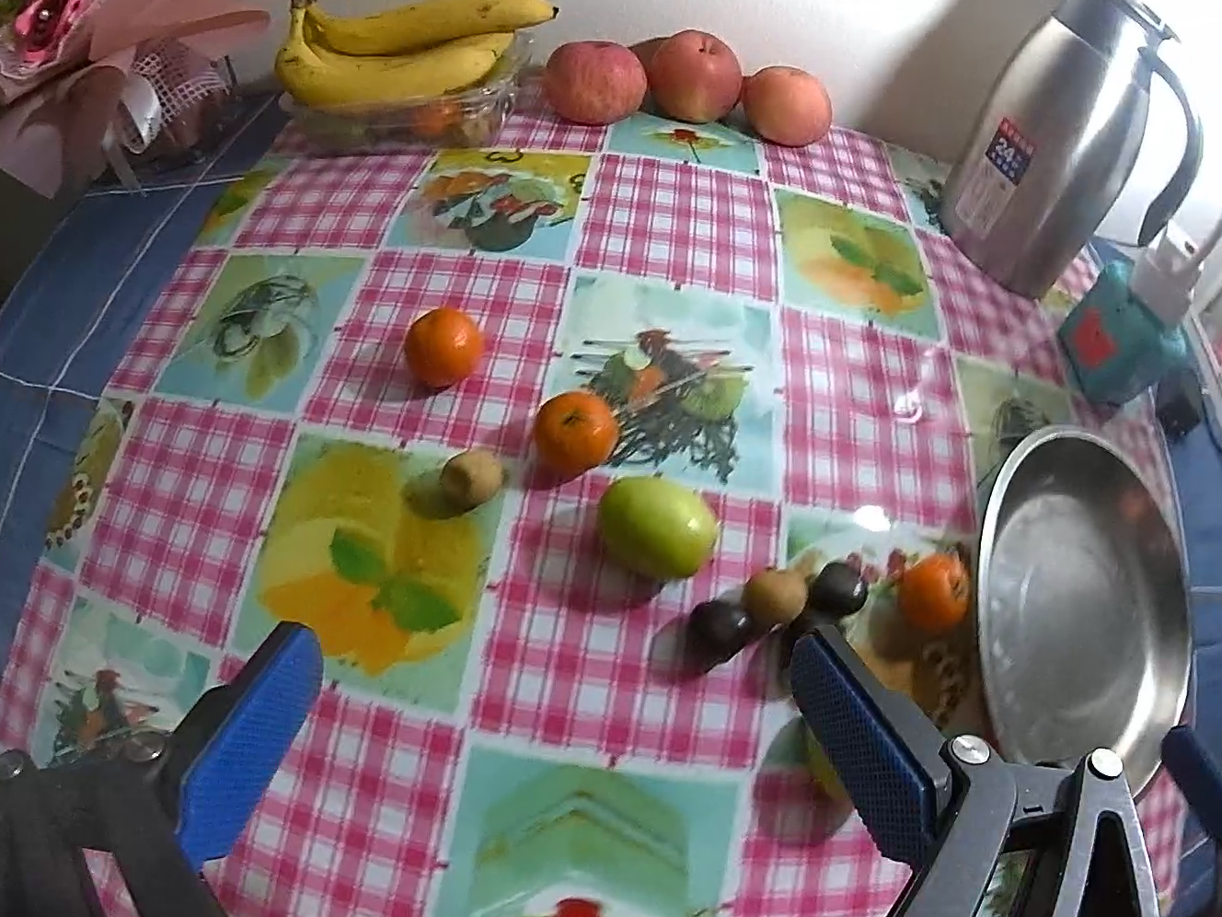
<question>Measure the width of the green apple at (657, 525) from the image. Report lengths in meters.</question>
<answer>0.049</answer>
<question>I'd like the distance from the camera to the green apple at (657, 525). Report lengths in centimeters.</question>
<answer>21.6</answer>
